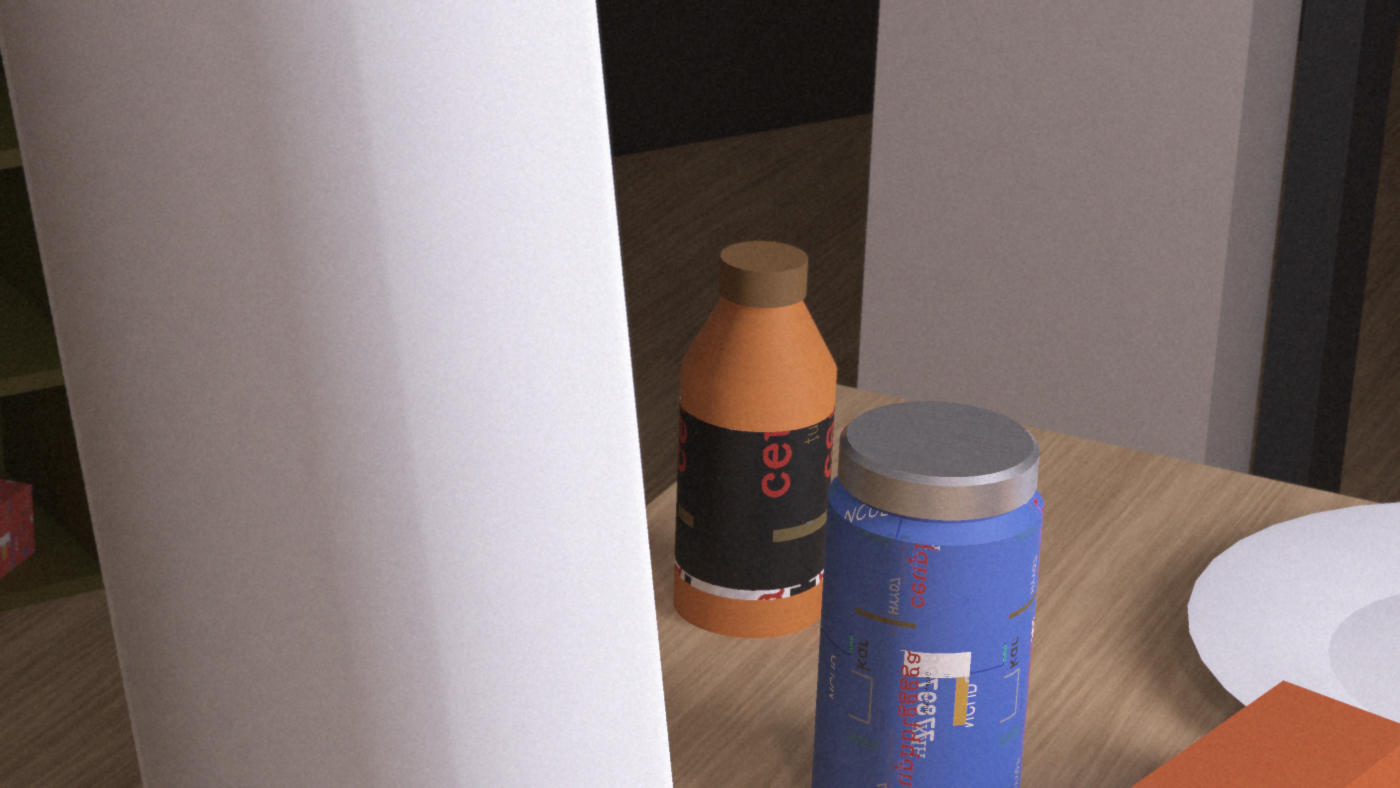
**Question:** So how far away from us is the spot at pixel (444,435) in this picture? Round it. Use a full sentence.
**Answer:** The spot at pixel (444,435) is at a depth of 41 cm.

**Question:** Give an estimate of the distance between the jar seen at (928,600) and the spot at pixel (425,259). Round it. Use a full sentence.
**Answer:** A string stretched from the jar seen at (928,600) to the spot at pixel (425,259) would measure 55 cm.

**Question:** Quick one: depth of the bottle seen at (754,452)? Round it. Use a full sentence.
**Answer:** The distance between the lens and the bottle seen at (754,452) is 108 cm.

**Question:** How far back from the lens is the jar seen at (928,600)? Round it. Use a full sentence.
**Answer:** From where the picture was taken, the jar seen at (928,600) is about 94 cm away.

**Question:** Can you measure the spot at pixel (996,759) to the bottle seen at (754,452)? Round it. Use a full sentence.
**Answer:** The real-world distance between the spot at pixel (996,759) and the bottle seen at (754,452) is approximately 16 cm.

